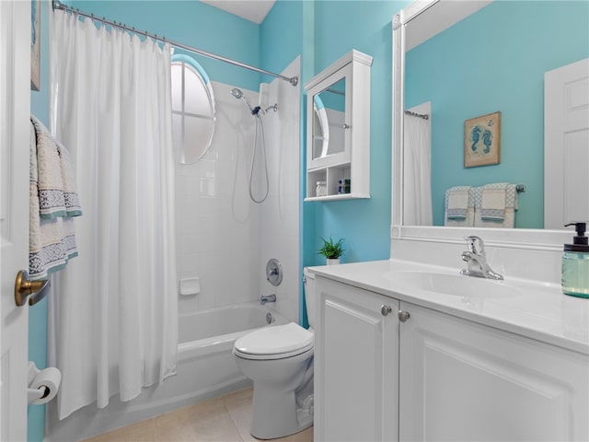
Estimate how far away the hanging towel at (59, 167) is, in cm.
87.4
